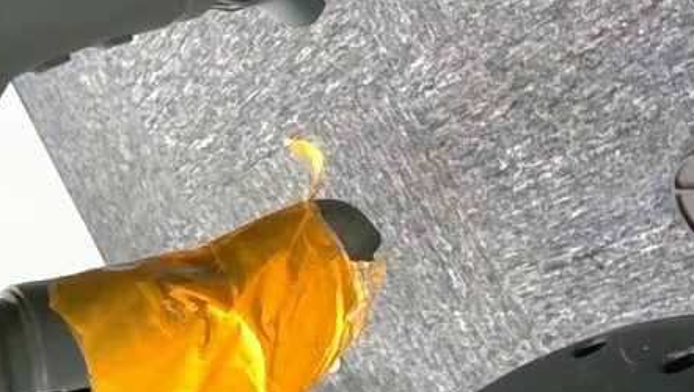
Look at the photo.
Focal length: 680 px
**Question:** Guess how far the point at (x=443, y=383) is from the lens.
**Answer:** About 1.03 metres.

**Question:** Determine whether the point at (x=112, y=212) is located at a distance greater than 0.6 metres from the camera. Answer yes or no.
**Answer:** Yes

**Question:** between the point at (x=655, y=259) and the point at (x=231, y=32) which is further from camera
**Answer:** The point at (x=231, y=32) is more distant.

**Question:** What is the direct line distance between the point at (x=655, y=259) and the point at (x=112, y=212)?
**Answer:** My estimate is 1.17 metres.

**Question:** Next, the distance between the point at (x=195, y=94) and the point at (x=131, y=137).
**Answer:** About 0.26 metres apart.

**Question:** Taking depth into account, what's the distance between the point at (x=231, y=32) and the point at (x=168, y=198)?
**Answer:** About 0.42 metres, straight-line.

**Question:** I want to know how far the point at (x=168, y=198) is from the camera.
**Answer:** It's 1.37 metres away.

